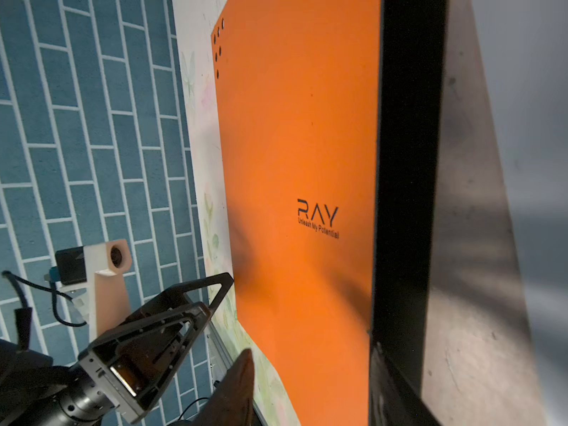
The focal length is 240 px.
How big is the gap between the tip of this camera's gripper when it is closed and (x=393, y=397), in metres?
0.037

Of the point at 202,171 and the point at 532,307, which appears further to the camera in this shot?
the point at 202,171

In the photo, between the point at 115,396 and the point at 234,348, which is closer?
the point at 115,396

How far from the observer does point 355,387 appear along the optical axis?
100 mm

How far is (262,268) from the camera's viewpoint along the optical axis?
0.189 metres

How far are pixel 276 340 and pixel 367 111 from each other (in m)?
0.162

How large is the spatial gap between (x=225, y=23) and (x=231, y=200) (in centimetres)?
13.3

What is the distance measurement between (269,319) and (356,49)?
0.175 metres

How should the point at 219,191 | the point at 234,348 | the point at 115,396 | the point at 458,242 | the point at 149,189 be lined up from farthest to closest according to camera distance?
the point at 149,189 > the point at 234,348 > the point at 219,191 > the point at 115,396 > the point at 458,242

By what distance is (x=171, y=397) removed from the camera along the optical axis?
25.40 inches

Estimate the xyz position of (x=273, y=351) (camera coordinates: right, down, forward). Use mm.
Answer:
(-8, 104, 190)

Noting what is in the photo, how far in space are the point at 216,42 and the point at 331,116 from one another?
6.82 inches

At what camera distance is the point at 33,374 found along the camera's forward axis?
21.1 cm

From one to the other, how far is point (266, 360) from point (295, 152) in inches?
10.84

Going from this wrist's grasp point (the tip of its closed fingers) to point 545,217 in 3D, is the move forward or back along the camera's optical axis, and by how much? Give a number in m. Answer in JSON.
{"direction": "back", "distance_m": 0.023}

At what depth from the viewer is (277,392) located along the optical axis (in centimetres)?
28.8

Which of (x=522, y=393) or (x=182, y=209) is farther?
(x=182, y=209)

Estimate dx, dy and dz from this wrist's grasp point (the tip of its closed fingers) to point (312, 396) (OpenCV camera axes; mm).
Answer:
(9, 52, 51)

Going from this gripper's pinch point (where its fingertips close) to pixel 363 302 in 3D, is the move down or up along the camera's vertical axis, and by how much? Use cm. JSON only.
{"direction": "up", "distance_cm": 2.0}

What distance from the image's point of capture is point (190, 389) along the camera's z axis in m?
0.669

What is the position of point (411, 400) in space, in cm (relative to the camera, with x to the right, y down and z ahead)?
(3.4, 4.7, 5.8)

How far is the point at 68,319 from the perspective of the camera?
51.4cm

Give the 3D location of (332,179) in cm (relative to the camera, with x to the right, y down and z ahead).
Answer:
(2.2, -1.3, 10.4)

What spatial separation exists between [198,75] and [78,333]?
0.532 m

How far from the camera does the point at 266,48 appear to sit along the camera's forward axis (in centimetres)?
14.3

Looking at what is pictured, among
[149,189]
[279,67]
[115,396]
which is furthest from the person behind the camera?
[149,189]

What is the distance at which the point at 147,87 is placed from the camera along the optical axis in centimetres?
53.6
